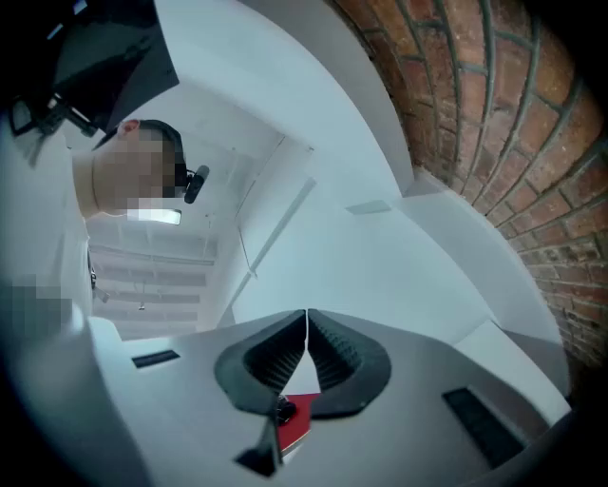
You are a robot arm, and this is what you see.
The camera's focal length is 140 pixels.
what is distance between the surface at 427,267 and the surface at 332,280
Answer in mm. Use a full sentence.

The direct distance between the surface at 427,267 and the surface at 332,280 works out to 614 mm.

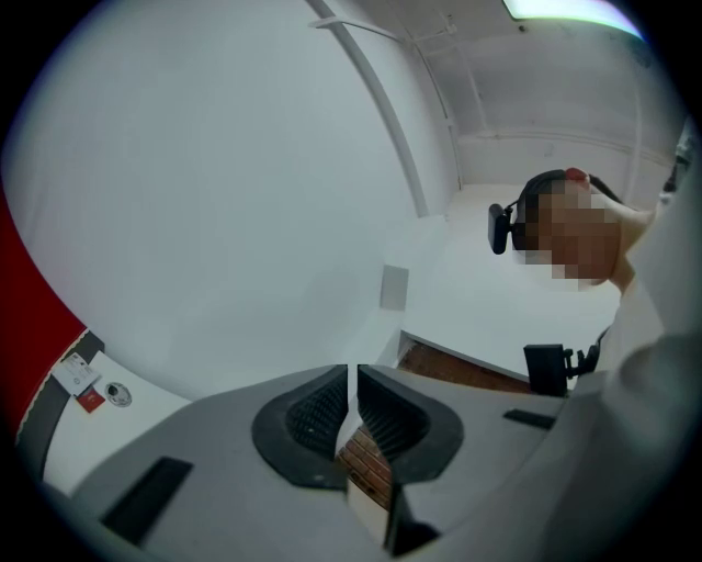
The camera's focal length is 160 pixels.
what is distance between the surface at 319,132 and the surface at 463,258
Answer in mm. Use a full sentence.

The direct distance between the surface at 319,132 and the surface at 463,258 works out to 1023 mm.

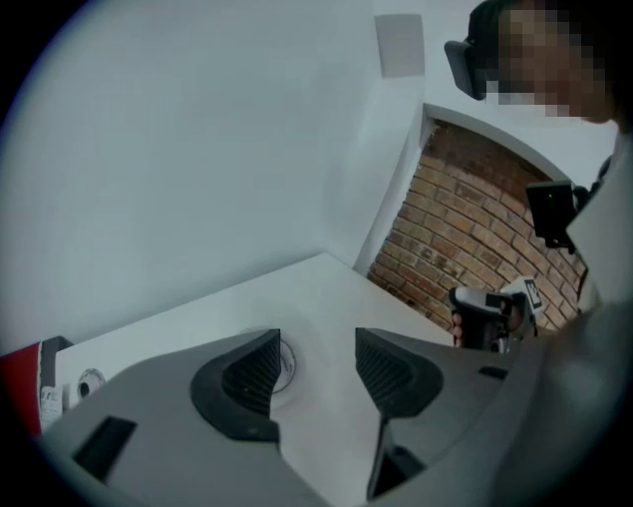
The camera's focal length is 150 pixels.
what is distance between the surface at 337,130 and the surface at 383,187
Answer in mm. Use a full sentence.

The direct distance between the surface at 337,130 and the surface at 383,187 works out to 228 mm.

